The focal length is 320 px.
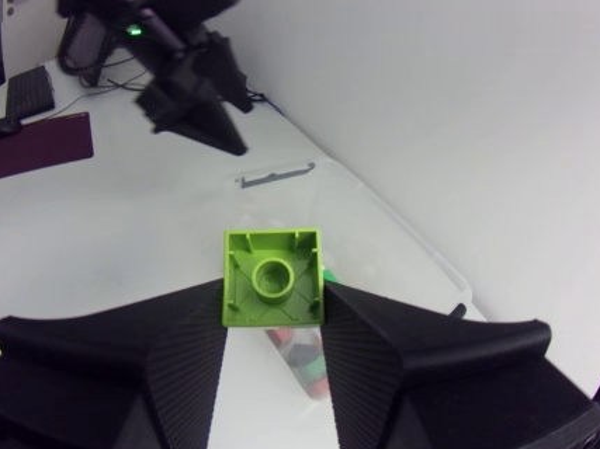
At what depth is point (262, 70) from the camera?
3.274ft

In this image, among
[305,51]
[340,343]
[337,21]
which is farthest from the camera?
[305,51]

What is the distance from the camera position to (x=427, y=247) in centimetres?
36.6

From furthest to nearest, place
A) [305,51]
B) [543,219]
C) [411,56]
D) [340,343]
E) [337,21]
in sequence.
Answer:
[305,51]
[337,21]
[411,56]
[543,219]
[340,343]

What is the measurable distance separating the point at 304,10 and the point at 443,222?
67.2cm

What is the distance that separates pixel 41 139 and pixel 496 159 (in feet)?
3.268

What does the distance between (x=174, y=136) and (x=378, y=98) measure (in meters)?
0.492

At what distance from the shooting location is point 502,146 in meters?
0.466

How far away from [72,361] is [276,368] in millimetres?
392

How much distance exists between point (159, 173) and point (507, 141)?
0.668 metres

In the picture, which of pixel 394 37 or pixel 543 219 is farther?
pixel 394 37

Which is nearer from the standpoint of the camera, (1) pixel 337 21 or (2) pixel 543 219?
(2) pixel 543 219

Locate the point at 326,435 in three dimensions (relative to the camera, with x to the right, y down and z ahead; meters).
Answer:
(0.038, 0.266, 0.338)

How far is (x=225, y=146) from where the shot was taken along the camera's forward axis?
24.8 cm

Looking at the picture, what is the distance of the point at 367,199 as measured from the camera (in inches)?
16.56

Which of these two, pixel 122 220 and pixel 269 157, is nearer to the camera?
pixel 122 220

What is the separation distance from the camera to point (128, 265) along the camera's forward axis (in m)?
0.437

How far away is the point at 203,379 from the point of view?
0.244 ft

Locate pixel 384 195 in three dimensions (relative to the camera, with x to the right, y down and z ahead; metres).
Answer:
(0.196, -0.065, 0.723)

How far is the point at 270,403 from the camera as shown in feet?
1.163

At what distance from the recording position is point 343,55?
701mm

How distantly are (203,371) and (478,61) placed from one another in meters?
0.602

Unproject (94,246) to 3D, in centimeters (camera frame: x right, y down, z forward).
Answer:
(-32.8, 4.0, 43.9)
